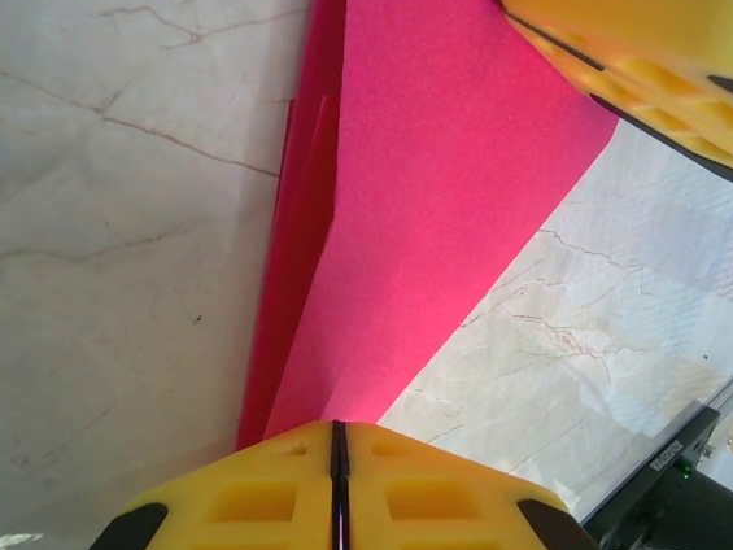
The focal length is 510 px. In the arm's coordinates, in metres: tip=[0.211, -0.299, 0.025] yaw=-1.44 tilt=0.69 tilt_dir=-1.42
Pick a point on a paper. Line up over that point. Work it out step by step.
Paper: pixel (467, 139)
Going straight down, the gripper lands at: (313, 423)
Offset right in the image ~ 0.036 m
Offset up in the image ~ 0.050 m
Image right, in the arm's axes = (cos(yaw), sin(yaw)) = (cos(-1.44), sin(-1.44)) = (0.130, -0.991)
Image up, in the arm's axes = (-sin(yaw), cos(yaw)) = (0.991, 0.130)
Move = offset right * image right + offset up * image up = 0.036 * (0.130, -0.991) + 0.050 * (0.991, 0.130) = (0.054, -0.029) m
New position = tip + move = (0.211, -0.299) + (0.054, -0.029) = (0.265, -0.328) m
Distance to move = sqrt(0.054**2 + (-0.029)**2) = 0.061 m
Lined up before the move (within 0.02 m)? 0.061 >= 0.02, so no
